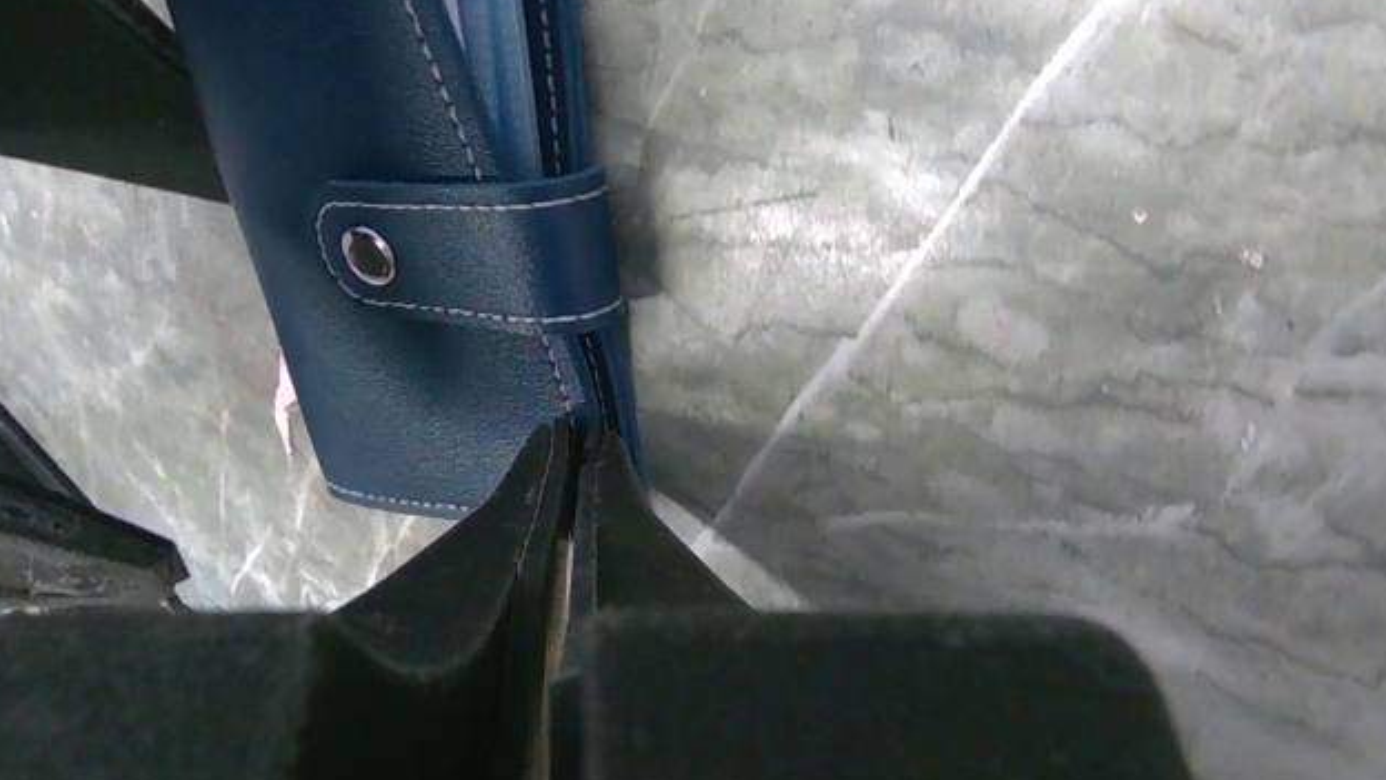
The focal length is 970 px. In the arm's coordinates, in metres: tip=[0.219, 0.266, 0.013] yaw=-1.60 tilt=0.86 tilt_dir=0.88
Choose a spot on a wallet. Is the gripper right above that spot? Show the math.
Wallet: at (383, 58)
Spot straight below the gripper: (618, 429)
Gap right in the picture ≈ -0.022 m
Gap up in the picture ≈ 0.058 m
Picture right, in the arm's axes = (cos(yaw), sin(yaw)) = (cos(-1.60), sin(-1.60)) = (-0.029, -1.000)
Picture up, in the arm's axes = (-sin(yaw), cos(yaw)) = (1.000, -0.029)
Move = gap right · picture right + gap up · picture up = -0.022 · (-0.029, -1.000) + 0.058 · (1.000, -0.029) = (0.059, 0.020) m
Goal = tip + move = (0.219, 0.266) + (0.059, 0.020) = (0.278, 0.286) m
Length of the move = √(0.059² + 0.020²) = 0.062 m
Lined up (within 0.02 m)? 0.062 ≥ 0.02, so no
